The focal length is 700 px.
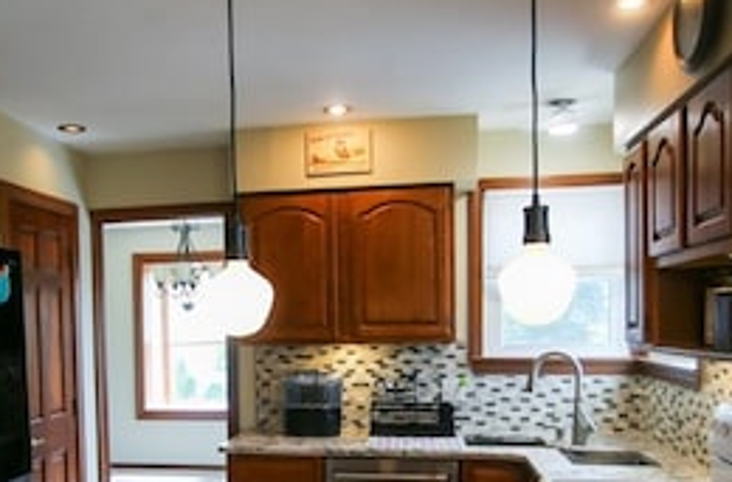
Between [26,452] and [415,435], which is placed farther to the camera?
[415,435]

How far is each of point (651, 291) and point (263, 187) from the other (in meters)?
1.98

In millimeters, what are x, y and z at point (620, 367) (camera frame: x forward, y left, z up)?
(3726, -1290, -684)

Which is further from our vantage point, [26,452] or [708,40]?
[26,452]

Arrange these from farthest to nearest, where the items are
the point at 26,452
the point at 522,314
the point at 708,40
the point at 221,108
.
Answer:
1. the point at 221,108
2. the point at 26,452
3. the point at 708,40
4. the point at 522,314

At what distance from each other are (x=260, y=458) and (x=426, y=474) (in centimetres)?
80

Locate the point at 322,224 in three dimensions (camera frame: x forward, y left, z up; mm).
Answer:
(3699, 249, 65)

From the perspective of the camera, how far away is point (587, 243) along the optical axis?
395 centimetres

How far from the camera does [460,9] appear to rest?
8.31 feet

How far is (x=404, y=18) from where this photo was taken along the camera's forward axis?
257 centimetres

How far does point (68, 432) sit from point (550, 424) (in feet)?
8.65

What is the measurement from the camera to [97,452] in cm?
394

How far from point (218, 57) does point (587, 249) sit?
2.23 m

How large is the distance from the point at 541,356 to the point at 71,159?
9.28 ft

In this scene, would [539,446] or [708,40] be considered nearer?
[708,40]

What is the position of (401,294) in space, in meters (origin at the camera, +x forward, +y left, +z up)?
(3.62, -0.16, -0.30)

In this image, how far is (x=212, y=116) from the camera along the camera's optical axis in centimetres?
355

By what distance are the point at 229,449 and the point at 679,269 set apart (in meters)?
2.06

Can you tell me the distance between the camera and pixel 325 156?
3.76 meters

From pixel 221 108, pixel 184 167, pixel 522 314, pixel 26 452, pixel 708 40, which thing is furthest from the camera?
pixel 184 167

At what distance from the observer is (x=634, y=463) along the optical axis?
2.96 metres

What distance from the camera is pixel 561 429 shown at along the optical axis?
3736mm

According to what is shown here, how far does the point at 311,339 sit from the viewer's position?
3.64 meters
